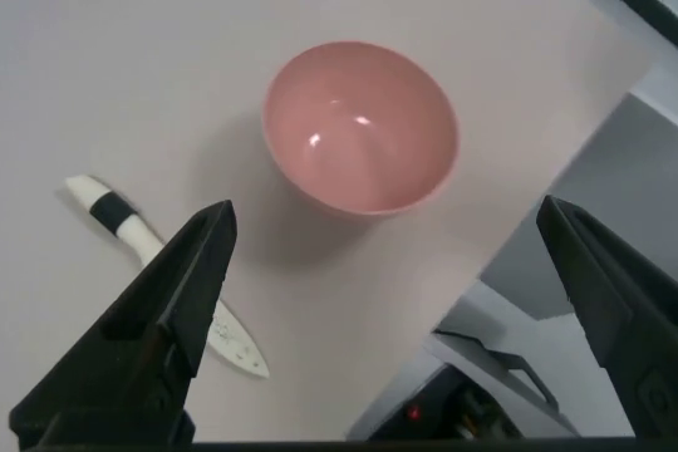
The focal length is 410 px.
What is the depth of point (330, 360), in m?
0.306
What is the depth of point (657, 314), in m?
0.077
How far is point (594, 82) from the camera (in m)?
0.496
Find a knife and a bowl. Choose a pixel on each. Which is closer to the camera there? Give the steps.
Knife: pixel (231, 339), depth ≈ 29.0 cm
Bowl: pixel (360, 126), depth ≈ 36.9 cm
Depths: 29.0 < 36.9
Answer: knife
